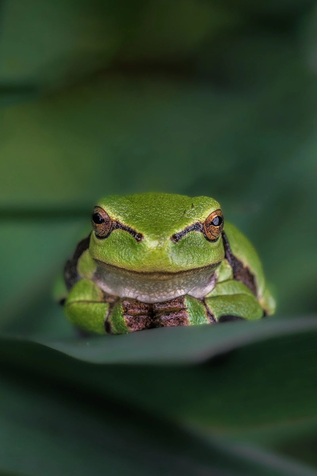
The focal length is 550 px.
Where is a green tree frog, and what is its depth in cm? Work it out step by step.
Location: (162, 267)
Edge pixels: (65, 267), (261, 267)
Size in the image = 261 - 65 = 196 px
Physical size ≈ 2.2 cm
Distance = focal length × physical size / size in the image = 550 × 2.2 / 196 = 6.2 cm
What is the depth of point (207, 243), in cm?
6.2
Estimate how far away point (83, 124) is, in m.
0.084
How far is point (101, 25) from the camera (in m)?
0.080
